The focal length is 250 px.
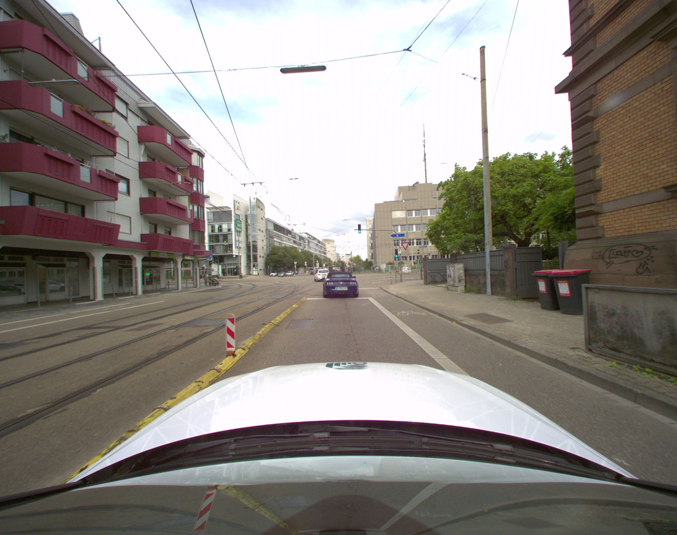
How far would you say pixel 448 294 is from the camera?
11916 millimetres

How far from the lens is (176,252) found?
22.0 meters

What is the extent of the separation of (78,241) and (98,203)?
3723mm

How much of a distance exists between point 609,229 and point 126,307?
61.2 ft

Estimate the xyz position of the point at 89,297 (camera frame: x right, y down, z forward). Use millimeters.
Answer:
(-19002, 2345, 19004)

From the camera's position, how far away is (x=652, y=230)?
206 inches

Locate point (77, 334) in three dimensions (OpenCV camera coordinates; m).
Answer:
(-7.07, 1.81, 6.75)

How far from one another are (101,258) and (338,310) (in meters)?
16.9

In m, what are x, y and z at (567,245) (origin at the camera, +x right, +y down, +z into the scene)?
(6.31, -0.56, 7.14)

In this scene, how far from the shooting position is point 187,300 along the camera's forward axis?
14707 mm

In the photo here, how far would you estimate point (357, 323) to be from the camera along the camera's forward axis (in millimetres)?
7315

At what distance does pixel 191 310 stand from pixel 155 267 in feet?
67.8

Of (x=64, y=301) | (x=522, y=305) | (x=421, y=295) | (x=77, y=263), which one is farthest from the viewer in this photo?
(x=77, y=263)

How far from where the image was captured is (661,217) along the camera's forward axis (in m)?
5.10

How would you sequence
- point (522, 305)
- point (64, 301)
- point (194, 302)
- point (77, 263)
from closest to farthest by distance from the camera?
point (522, 305), point (194, 302), point (64, 301), point (77, 263)

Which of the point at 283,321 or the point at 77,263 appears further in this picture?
the point at 77,263

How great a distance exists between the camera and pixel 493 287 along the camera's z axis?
33.7 ft

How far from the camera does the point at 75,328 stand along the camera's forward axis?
25.6 feet

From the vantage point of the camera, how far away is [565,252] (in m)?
7.05

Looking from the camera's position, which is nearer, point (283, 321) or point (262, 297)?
point (283, 321)

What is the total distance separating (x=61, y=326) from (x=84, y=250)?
32.6ft

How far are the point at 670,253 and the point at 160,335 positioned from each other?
11.1 meters
